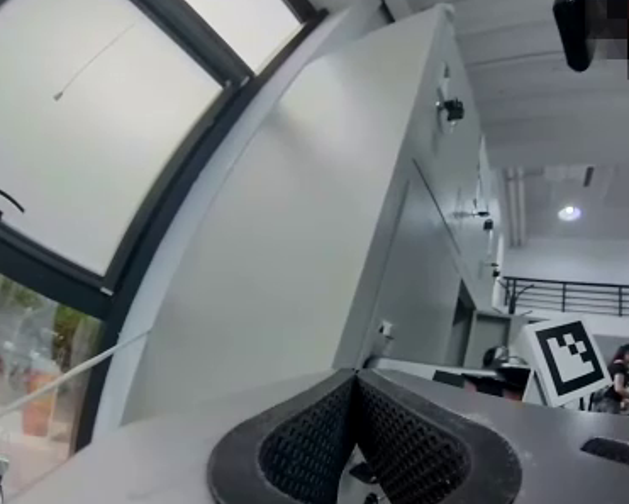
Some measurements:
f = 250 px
closer one (the spot at pixel (367, 89), the spot at pixel (158, 167)) = The spot at pixel (367, 89).
distance from camera to the spot at pixel (251, 163) = 0.476 m.
3D dist the spot at pixel (251, 163) to the spot at pixel (467, 258) = 0.466 m.
the spot at pixel (467, 258) vs the spot at pixel (304, 420) depth delta = 0.385 m.
d(the spot at pixel (158, 167), the spot at pixel (367, 89)) = 0.663 m.
the spot at pixel (153, 63) to the spot at pixel (304, 420) dist = 0.985 m.
distance camera to the spot at pixel (153, 63) = 0.636 m.
